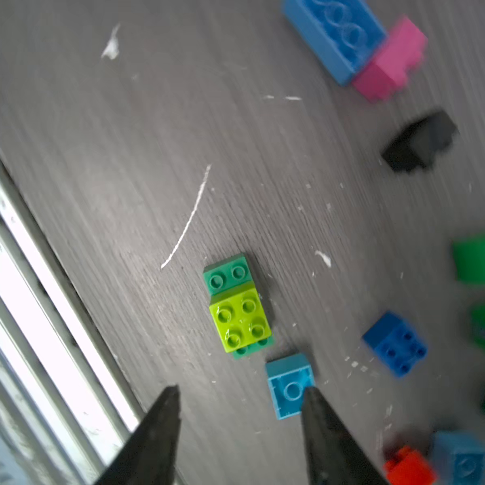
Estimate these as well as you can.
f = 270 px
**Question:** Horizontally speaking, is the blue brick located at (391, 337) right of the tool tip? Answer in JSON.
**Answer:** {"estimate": true}

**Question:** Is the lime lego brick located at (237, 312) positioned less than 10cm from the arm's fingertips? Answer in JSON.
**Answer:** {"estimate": true}

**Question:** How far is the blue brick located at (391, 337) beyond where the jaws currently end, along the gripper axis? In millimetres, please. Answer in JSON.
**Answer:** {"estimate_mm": 89}

